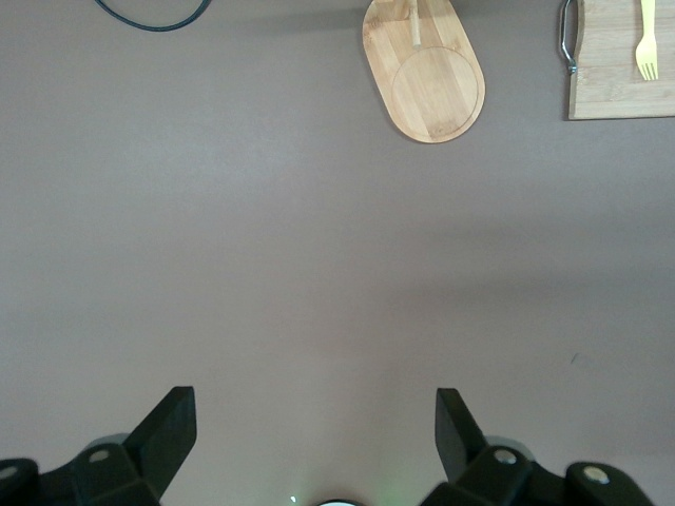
Query: Depth estimate for pixel (507, 246), please.
Result: 61.1 cm
Query: Order pixel (371, 75) and pixel (49, 355) by distance to the camera: which is closest?
Result: pixel (371, 75)
Query: Along the camera's viewing axis, how much farther is pixel (360, 375) than pixel (475, 469)?
Result: 55.5 cm
